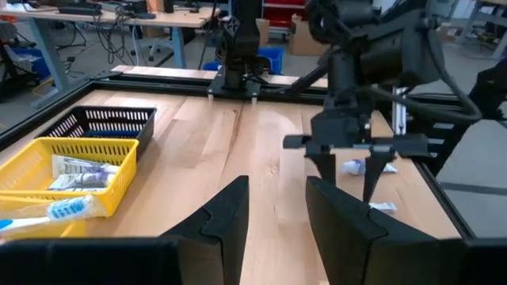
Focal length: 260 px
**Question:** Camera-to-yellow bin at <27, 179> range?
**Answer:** 35.7 cm

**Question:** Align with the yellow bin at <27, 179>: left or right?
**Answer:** left

